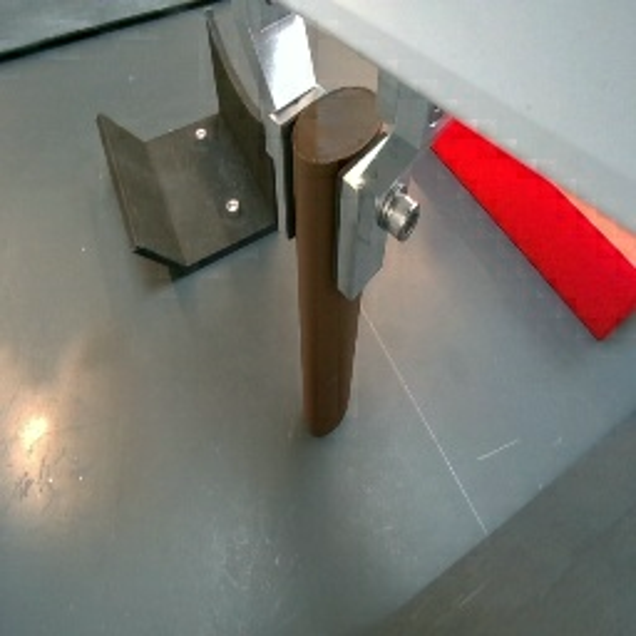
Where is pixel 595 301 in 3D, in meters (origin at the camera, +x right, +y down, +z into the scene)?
(0.190, -0.008, 0.257)

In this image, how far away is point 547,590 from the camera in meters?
0.169

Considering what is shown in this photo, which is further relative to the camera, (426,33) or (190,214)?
(190,214)

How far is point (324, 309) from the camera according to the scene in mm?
164

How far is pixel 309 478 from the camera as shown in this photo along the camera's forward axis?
222 mm

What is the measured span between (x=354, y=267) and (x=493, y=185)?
0.726 ft

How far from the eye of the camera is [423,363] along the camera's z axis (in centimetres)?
25.5

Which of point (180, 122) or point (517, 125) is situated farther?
point (180, 122)

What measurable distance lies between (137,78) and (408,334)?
332mm

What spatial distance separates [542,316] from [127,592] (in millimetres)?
288

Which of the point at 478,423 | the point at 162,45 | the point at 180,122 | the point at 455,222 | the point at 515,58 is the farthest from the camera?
the point at 162,45

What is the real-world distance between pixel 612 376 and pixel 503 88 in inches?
10.16

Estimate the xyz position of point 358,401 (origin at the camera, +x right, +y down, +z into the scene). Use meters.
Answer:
(0.030, 0.039, 0.243)

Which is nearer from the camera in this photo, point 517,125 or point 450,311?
point 517,125

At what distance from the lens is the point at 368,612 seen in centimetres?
19.4

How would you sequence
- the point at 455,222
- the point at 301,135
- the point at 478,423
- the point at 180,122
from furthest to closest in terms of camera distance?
the point at 180,122 → the point at 455,222 → the point at 478,423 → the point at 301,135

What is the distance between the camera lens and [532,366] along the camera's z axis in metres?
0.255

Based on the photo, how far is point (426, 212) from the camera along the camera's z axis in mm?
313

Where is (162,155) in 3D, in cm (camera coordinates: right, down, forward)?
(-12.6, -10.4, 32.9)

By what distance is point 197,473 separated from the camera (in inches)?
8.76

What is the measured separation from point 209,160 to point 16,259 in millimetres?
156

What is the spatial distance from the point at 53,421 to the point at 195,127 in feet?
0.698

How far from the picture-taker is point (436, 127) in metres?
0.101
